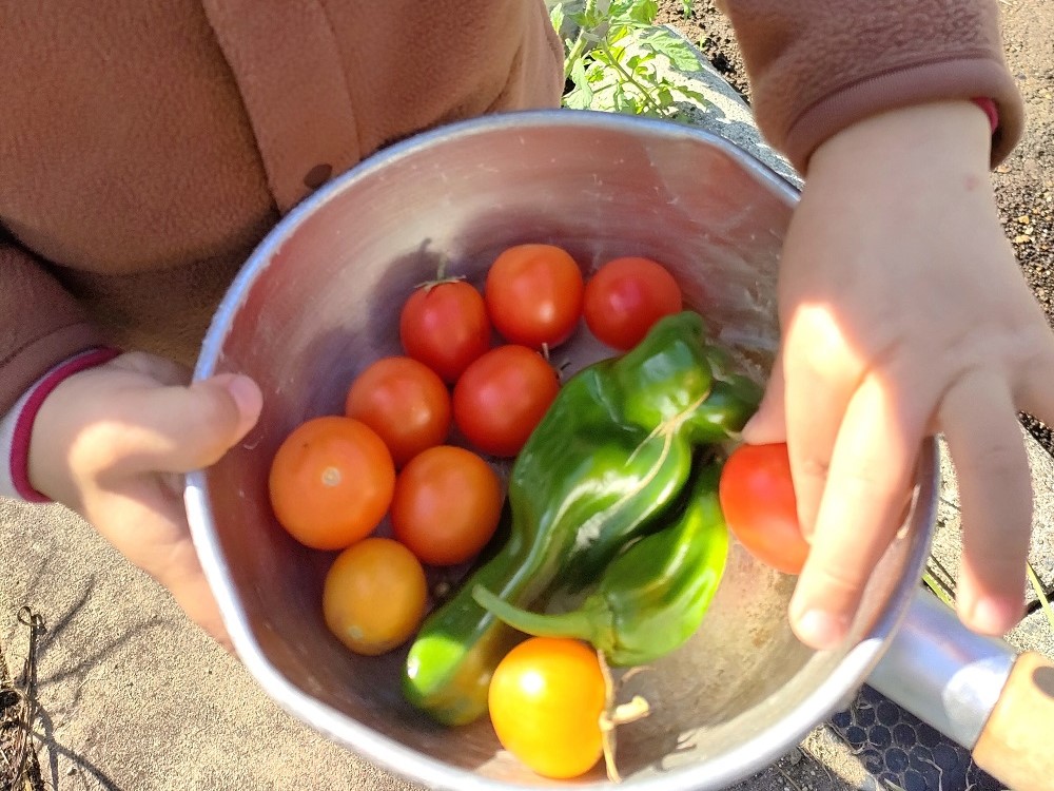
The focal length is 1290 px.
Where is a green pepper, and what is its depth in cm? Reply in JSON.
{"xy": [580, 498], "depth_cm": 30.8}
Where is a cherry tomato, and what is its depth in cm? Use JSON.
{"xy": [549, 706], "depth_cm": 26.5}
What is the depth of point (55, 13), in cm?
25.8
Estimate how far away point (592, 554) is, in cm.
31.2
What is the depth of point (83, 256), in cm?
29.3
